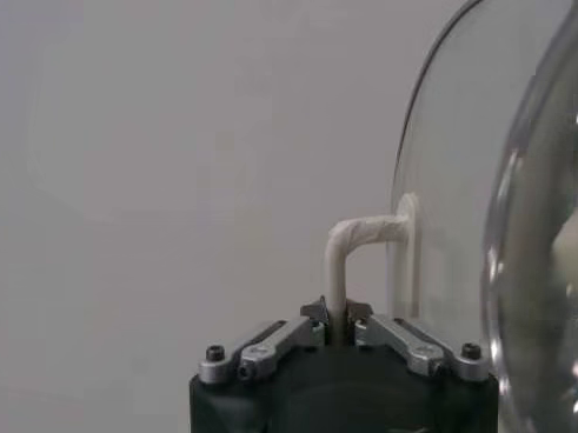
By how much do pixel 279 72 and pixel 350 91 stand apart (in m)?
0.079

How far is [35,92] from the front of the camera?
1.529 ft

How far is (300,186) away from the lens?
41.0cm

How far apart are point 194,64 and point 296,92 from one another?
0.393 ft

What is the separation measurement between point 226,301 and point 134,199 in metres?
0.153

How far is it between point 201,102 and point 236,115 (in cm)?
4.2

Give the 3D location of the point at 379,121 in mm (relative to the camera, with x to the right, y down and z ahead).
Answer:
(95, -99, 401)

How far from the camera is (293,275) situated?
0.407m

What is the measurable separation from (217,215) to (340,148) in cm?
15.0

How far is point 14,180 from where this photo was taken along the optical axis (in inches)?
18.23

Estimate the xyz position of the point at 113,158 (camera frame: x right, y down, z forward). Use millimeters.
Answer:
(-197, -65, 446)

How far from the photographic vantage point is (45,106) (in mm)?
463

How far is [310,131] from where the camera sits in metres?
0.411

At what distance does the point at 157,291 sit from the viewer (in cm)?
42.9

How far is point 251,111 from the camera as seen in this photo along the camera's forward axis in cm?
42.3

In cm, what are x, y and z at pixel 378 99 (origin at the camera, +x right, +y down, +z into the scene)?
(9.4, -12.3, 40.3)

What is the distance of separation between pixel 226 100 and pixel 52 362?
348 millimetres

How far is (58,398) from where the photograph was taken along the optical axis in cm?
43.8
